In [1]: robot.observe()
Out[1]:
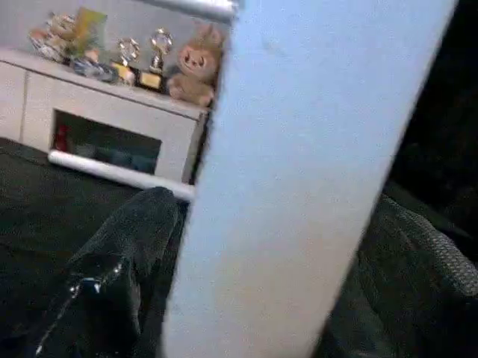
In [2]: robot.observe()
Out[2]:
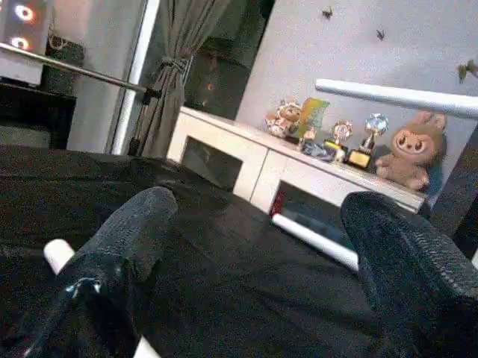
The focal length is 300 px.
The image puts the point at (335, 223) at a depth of 79 centimeters.
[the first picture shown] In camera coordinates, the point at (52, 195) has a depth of 51 centimeters.
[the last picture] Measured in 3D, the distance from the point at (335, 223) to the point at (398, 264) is 75 centimeters.
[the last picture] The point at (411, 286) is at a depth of 7 centimeters.
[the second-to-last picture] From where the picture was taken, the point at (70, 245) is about 39 centimeters away.
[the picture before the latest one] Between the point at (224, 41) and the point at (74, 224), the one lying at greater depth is the point at (224, 41).
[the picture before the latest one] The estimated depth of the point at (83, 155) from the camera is 73 centimeters.
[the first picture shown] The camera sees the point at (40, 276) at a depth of 32 centimeters.
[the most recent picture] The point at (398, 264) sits 7 centimeters from the camera.
